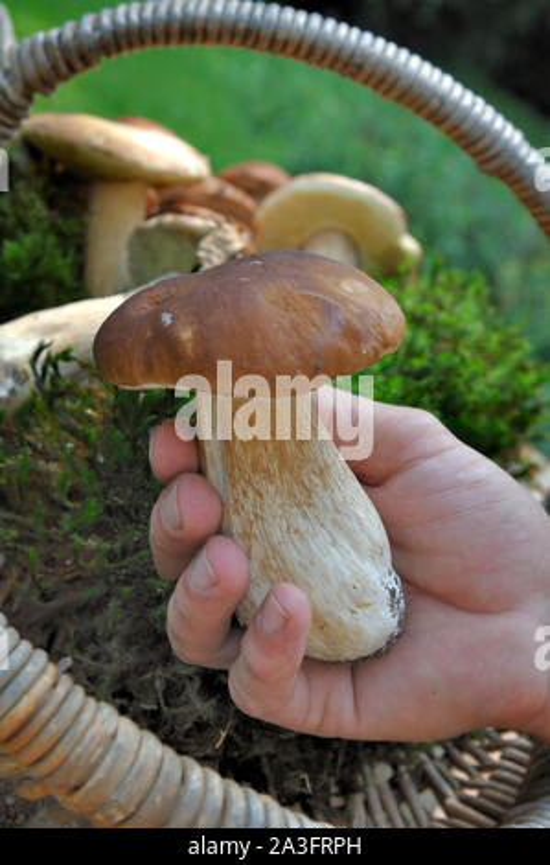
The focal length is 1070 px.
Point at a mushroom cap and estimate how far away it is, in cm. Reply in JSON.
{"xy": [249, 322], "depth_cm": 30.8}
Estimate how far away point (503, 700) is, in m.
0.406
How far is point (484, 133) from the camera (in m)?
0.535
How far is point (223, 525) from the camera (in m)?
0.372
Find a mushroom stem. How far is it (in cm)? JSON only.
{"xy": [304, 527], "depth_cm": 36.1}
